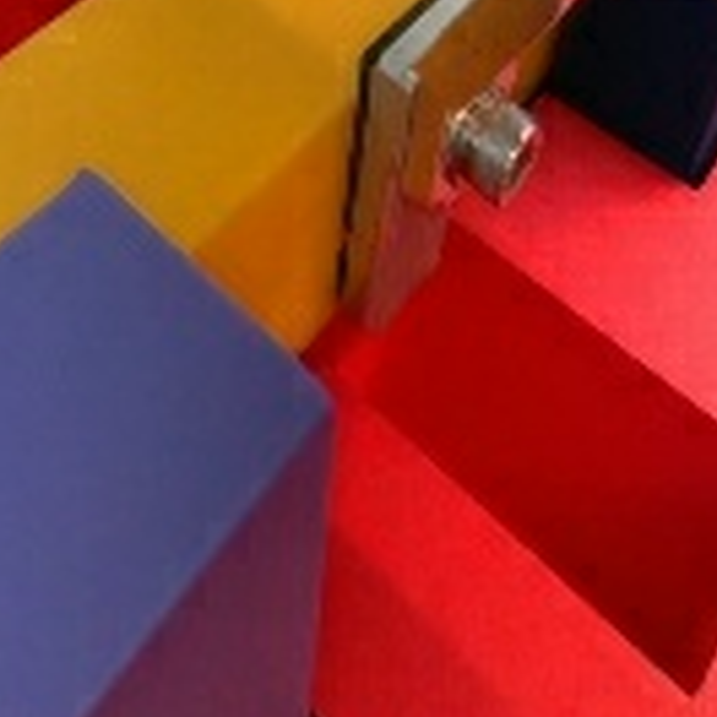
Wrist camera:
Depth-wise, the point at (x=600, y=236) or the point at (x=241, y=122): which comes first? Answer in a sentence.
It's the point at (x=241, y=122).
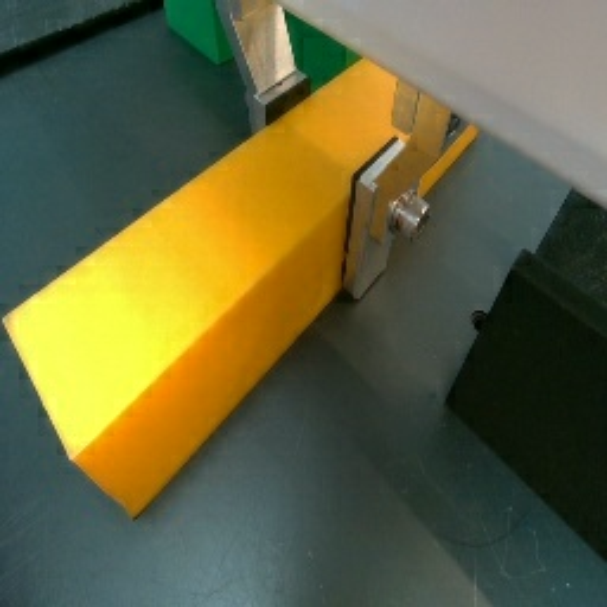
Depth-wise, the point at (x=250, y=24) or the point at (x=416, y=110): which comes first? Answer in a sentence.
It's the point at (x=416, y=110).
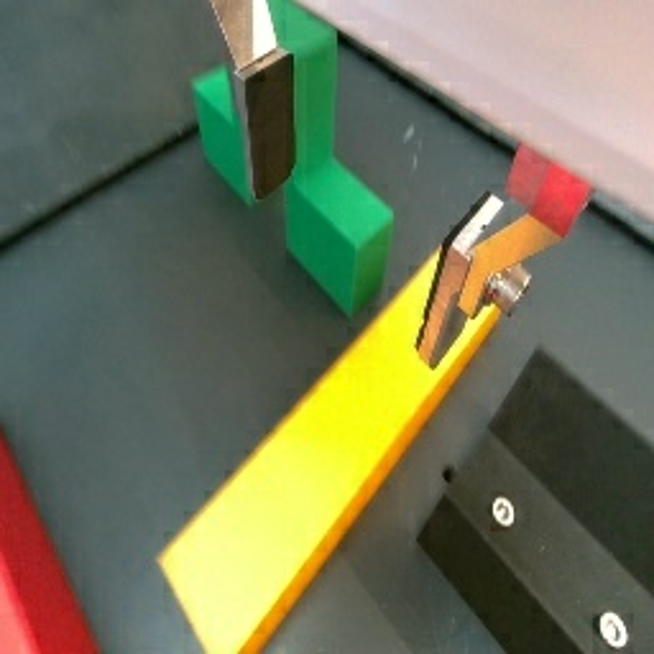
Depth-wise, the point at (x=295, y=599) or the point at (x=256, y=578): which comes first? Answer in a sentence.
It's the point at (x=256, y=578).
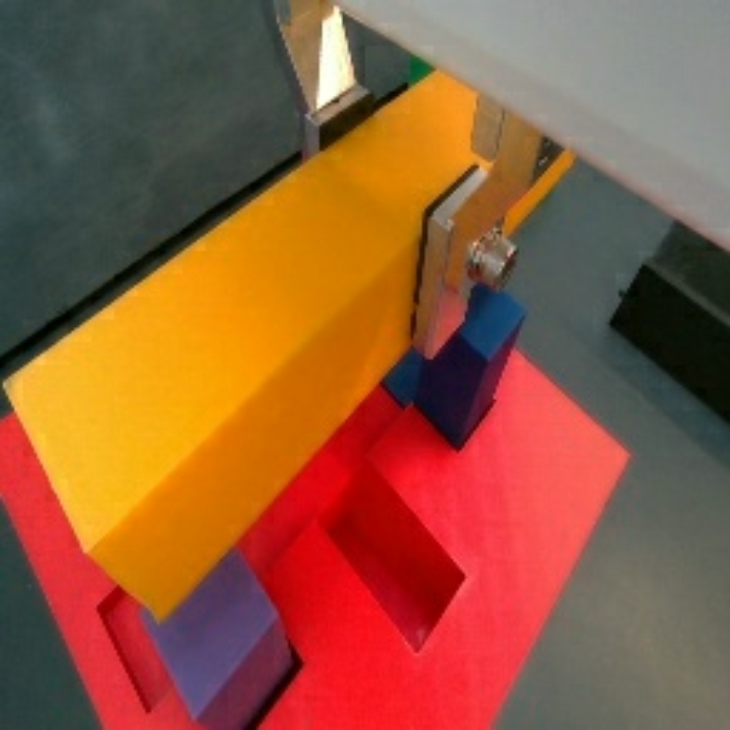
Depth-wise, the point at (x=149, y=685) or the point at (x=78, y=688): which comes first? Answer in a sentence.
It's the point at (x=149, y=685).
